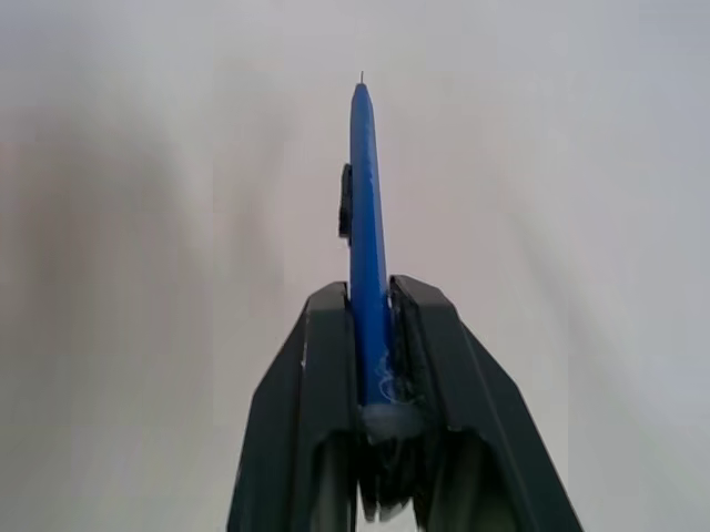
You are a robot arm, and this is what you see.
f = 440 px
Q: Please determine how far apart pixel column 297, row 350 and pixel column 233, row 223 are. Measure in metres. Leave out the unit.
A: 0.135
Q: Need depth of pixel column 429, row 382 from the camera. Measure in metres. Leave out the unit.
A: 0.063
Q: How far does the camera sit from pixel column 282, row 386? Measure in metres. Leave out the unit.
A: 0.065
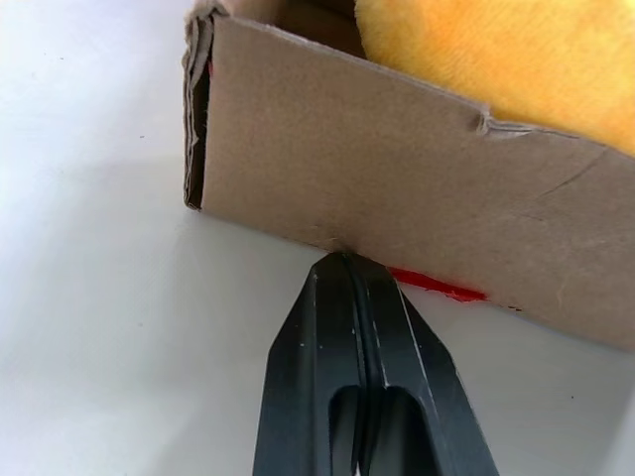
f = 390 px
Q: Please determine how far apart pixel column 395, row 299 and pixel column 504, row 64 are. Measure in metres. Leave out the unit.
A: 0.045
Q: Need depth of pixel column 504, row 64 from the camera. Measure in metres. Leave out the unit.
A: 0.067
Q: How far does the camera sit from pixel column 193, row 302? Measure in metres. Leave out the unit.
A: 0.096
